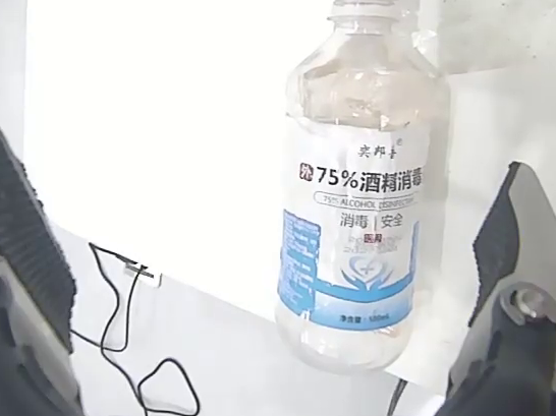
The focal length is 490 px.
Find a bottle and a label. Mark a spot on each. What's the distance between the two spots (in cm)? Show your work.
Bottle: at (368, 99), depth ≈ 19.6 cm
Label: at (354, 184), depth ≈ 20.3 cm
Difference across the image ≈ 3.5 cm
Depth difference = 20.3 − 19.6 = 0.7 cm
Straight-line distance = √(difference across the image² + depth difference²) = √(3.5² + 0.7²) = 3.6 cm
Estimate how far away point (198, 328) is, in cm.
113.2
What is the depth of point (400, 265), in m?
0.21
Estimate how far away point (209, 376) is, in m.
1.15
